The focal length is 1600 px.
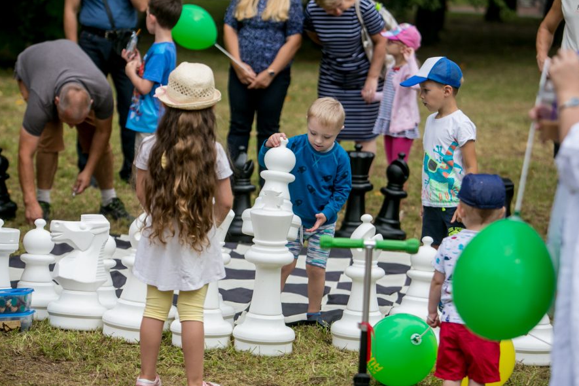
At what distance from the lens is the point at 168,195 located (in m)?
5.62

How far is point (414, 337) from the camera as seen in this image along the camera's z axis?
6013 mm

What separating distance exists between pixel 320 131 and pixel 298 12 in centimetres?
367

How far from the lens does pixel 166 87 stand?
5.93 meters

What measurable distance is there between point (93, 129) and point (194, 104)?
483 cm

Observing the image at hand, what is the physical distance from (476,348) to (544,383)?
0.93m

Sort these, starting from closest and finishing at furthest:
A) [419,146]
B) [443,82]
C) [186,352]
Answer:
[186,352] < [443,82] < [419,146]

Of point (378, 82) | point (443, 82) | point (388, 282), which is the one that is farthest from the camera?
point (378, 82)

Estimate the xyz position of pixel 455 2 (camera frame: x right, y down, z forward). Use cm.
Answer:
(333, -383, 3231)

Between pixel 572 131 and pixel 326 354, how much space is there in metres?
2.95

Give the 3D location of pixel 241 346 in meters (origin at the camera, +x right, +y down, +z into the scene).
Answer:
(-0.20, 0.64, 6.72)

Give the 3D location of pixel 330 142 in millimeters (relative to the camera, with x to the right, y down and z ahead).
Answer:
(180, -225, 7105)

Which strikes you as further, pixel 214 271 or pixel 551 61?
pixel 214 271

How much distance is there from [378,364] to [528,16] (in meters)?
45.0

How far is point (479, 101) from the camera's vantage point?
22.5 m

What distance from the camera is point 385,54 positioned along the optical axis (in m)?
10.9

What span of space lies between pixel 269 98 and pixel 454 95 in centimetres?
337

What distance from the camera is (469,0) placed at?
1168 inches

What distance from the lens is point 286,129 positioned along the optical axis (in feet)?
56.7

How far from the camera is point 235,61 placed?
34.1 feet

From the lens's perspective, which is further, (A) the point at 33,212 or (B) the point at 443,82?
(A) the point at 33,212

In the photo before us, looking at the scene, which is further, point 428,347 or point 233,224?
point 233,224

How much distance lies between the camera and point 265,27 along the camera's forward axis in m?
10.5
